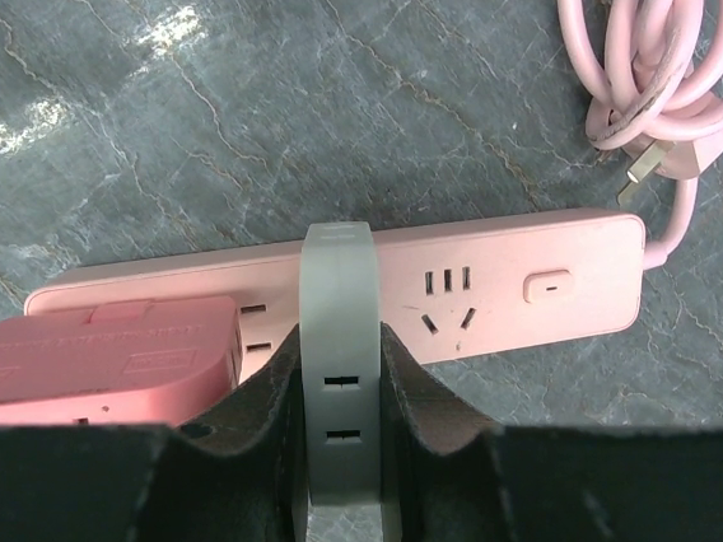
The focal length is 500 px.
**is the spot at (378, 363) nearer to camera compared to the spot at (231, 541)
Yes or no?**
no

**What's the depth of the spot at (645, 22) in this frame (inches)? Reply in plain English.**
Depth: 5.6 inches.

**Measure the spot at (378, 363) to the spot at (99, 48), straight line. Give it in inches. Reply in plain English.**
Roughly 5.1 inches.

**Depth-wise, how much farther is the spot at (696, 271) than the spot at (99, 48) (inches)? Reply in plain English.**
I'd say 2.7 inches.

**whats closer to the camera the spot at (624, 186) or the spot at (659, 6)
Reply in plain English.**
That would be the spot at (659, 6).

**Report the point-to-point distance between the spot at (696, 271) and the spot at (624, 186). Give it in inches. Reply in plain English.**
The distance is about 2.6 inches.

